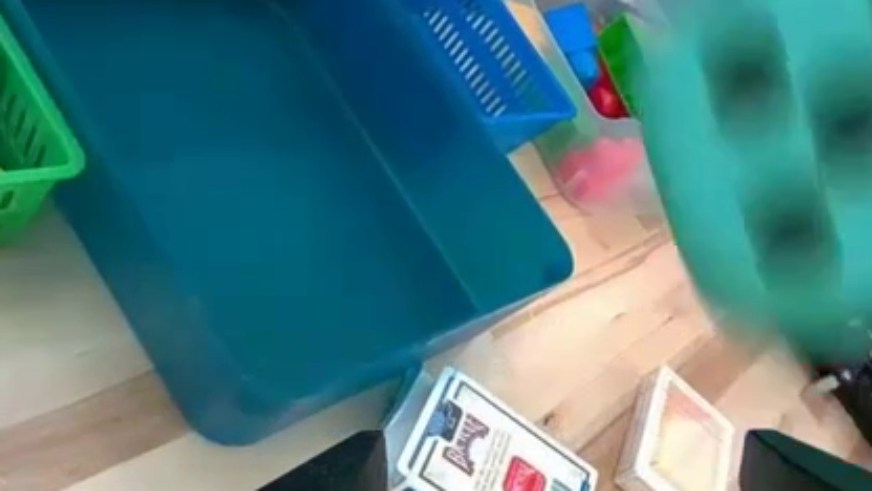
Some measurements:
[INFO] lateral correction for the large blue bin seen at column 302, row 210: left
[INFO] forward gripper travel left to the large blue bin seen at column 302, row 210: 10 inches
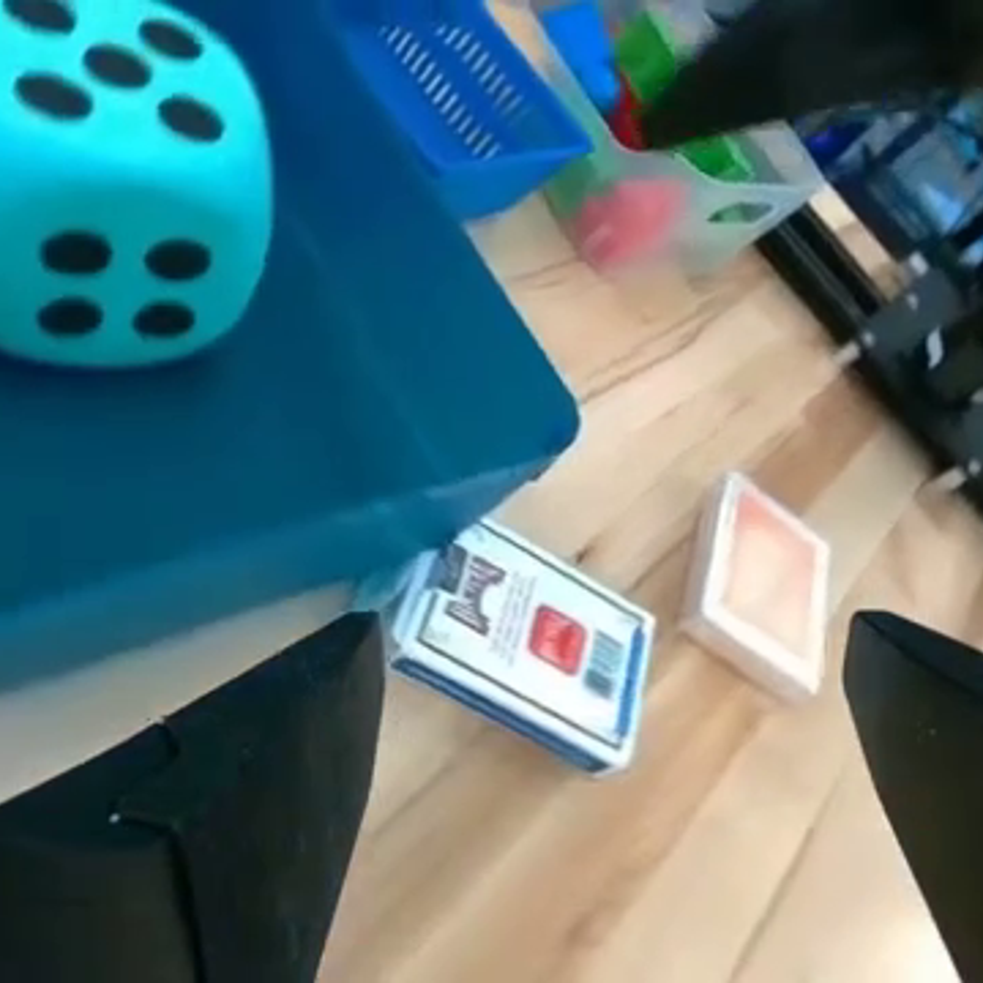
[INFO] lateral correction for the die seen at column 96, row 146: left
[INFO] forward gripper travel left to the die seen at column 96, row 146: 5 inches
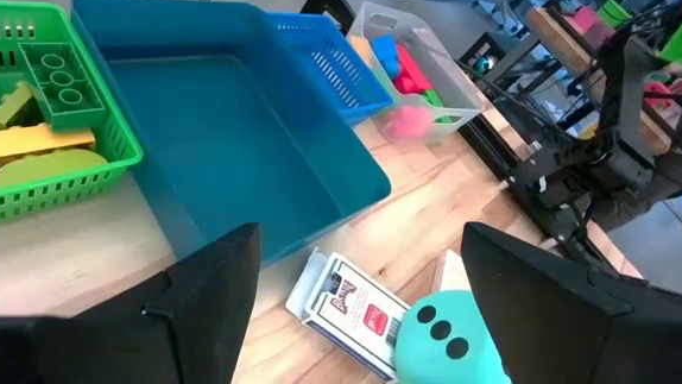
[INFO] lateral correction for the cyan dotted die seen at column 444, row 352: right
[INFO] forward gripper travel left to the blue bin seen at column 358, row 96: 16 inches
